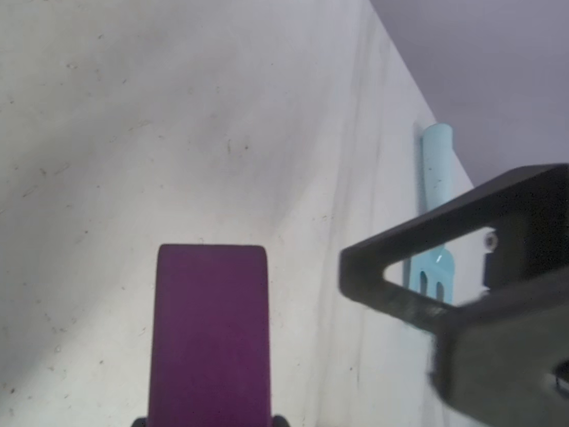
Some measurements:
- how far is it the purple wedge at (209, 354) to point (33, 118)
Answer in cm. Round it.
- 13 cm
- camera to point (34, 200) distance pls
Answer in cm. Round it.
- 13 cm
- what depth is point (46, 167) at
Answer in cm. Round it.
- 14 cm
